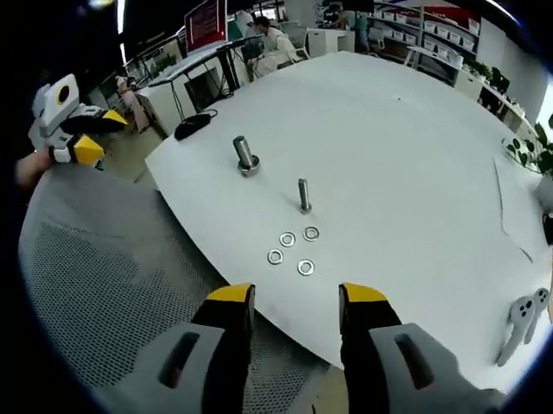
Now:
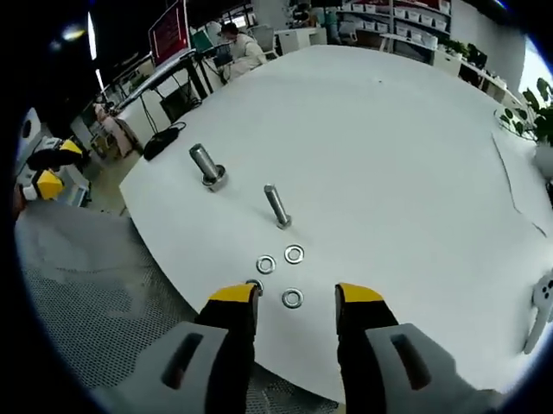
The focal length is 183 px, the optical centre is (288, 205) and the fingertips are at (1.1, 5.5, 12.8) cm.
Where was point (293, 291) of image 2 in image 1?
[307, 262]
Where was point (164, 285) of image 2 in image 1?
[185, 254]
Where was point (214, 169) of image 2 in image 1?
[250, 158]
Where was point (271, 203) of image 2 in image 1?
[300, 192]
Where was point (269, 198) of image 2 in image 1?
[300, 189]
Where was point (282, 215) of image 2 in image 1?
[305, 202]
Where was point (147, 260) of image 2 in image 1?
[171, 230]
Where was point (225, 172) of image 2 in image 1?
[259, 161]
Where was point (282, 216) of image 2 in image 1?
[305, 204]
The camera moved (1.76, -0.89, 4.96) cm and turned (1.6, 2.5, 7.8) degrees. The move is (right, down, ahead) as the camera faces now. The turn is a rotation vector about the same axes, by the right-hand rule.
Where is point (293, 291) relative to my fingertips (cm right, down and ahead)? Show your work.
Match in image 1: (307, 262)
Lens distortion: too large to triangulate
Estimated depth ≈ 15.3 cm
Right of the camera ≈ 0.5 cm
Down from the camera ≈ 7.8 cm
Offset = (right, down, depth) − fingertips = (0.5, 7.8, 15.3) − (1.1, 5.5, 12.8) = (-0.6, 2.3, 2.5) cm
Is that point where the fingertips would close? no
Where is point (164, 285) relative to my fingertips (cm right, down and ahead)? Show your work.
Match in image 1: (185, 254)
Lens distortion: too large to triangulate
Estimated depth ≈ 18.8 cm
Right of the camera ≈ -16.9 cm
Down from the camera ≈ 10.9 cm
Offset = (right, down, depth) − fingertips = (-16.9, 10.9, 18.8) − (1.1, 5.5, 12.8) = (-18.0, 5.4, 6.0) cm
Is that point where the fingertips would close? no
